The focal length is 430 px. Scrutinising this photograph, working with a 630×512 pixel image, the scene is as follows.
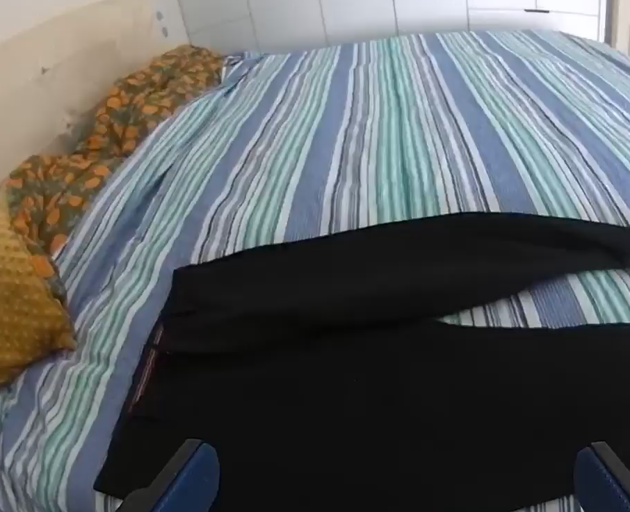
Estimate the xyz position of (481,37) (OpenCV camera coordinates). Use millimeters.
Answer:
(573, -845, 1383)

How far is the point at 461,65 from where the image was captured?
3.665 feet

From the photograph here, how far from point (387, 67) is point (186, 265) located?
35.92 inches

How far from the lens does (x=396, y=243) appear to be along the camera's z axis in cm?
53.7

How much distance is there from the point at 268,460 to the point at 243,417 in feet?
0.185

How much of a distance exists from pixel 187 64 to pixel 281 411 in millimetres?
1403

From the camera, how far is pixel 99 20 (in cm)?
118.7

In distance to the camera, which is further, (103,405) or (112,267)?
(112,267)

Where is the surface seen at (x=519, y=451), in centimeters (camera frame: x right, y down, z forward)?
(15.8, 15.2, 28.2)

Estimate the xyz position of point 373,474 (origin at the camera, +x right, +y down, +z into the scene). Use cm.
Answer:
(4.2, 17.2, 30.6)

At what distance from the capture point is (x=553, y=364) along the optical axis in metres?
0.338

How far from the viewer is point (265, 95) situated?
1204 millimetres

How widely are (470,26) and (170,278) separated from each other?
85.74 inches

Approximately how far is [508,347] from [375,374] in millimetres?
130

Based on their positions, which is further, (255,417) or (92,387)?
(92,387)

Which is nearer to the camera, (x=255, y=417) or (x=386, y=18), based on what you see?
(x=255, y=417)

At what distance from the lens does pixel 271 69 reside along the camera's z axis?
4.750 ft

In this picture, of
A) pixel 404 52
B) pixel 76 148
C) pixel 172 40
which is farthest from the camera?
pixel 172 40

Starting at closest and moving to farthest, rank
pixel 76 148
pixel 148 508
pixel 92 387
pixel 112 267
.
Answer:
1. pixel 148 508
2. pixel 92 387
3. pixel 112 267
4. pixel 76 148

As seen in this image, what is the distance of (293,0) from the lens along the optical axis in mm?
2074

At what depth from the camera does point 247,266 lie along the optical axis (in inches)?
22.39

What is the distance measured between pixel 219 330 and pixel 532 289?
1.169 ft

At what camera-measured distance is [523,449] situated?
283 mm
